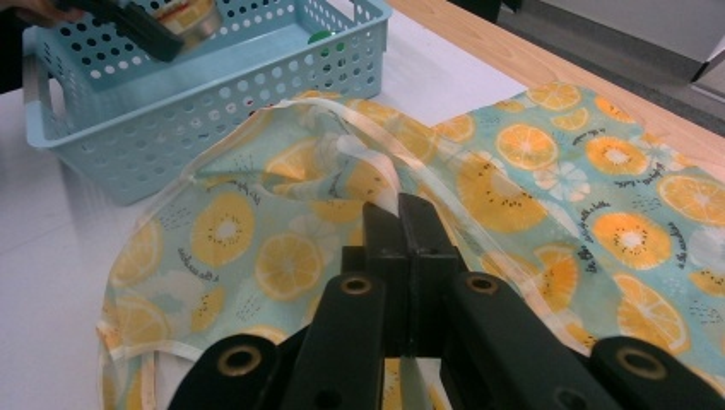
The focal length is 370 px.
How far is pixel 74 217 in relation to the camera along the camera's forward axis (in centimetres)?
31.4

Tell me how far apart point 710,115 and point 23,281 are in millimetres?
1762

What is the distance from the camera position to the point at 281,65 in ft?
0.97

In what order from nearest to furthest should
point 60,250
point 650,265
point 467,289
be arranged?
point 467,289 → point 650,265 → point 60,250

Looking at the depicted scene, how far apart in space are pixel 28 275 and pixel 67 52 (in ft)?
0.79

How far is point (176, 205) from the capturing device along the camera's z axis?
0.652ft

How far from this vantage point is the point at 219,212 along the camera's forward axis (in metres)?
0.20

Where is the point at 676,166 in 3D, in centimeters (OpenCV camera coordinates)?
(24.7, -3.1, 28.8)

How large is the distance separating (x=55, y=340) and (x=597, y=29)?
6.246 ft

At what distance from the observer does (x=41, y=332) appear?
0.26 meters

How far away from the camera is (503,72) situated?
41.6cm

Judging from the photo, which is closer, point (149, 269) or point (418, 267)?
point (418, 267)

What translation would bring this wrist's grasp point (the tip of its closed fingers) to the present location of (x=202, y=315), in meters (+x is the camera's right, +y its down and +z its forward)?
(-0.108, 0.060, 0.119)

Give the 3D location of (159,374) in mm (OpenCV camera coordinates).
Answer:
(-124, 104, 226)

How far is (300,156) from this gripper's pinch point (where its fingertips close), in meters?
0.08

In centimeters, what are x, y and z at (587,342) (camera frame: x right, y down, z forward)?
(13.5, 8.2, 22.0)

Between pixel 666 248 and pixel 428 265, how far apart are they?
25.9 centimetres

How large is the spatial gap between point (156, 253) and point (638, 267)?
0.30 meters

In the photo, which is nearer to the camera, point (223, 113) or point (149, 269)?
point (149, 269)

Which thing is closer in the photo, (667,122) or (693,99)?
(667,122)

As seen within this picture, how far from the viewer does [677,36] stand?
1310mm

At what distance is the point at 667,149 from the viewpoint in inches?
11.80

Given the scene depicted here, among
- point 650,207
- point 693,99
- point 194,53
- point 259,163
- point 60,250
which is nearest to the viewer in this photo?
point 259,163

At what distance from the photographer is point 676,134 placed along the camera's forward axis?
34.5 centimetres

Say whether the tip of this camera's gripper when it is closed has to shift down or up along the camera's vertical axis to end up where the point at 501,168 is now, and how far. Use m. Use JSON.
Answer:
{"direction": "up", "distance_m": 0.039}

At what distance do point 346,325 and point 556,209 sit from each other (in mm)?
263

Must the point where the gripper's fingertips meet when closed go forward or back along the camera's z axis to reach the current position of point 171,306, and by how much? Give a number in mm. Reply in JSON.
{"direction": "forward", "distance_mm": 109}
